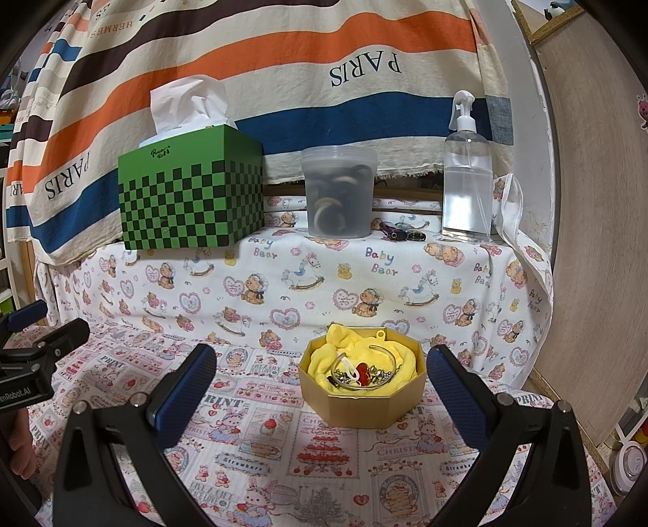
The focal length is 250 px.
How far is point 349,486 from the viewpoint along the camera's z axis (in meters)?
0.122

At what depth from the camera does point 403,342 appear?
257 mm

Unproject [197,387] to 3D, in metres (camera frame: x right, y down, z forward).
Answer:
(-0.049, 0.047, 0.078)

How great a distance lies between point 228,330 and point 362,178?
9.95 inches

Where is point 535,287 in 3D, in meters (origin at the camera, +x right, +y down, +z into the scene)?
(0.288, 0.029, 0.246)

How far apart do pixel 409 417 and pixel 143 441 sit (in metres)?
0.209

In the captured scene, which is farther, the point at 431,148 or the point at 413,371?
the point at 431,148

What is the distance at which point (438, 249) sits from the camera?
25.1 cm

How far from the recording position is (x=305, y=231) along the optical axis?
0.325 m

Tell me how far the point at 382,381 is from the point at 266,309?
0.154 metres

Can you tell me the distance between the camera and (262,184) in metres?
0.353

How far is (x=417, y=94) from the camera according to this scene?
27.0 centimetres

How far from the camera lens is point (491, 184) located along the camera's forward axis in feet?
0.839

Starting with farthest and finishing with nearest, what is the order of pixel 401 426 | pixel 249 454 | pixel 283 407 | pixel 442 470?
1. pixel 283 407
2. pixel 401 426
3. pixel 249 454
4. pixel 442 470

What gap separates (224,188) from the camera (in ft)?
0.762

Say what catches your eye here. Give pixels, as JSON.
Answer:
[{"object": "thin bangle", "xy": [364, 357]}]

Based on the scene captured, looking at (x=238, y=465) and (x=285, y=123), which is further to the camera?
(x=285, y=123)

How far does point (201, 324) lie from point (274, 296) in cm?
12.3
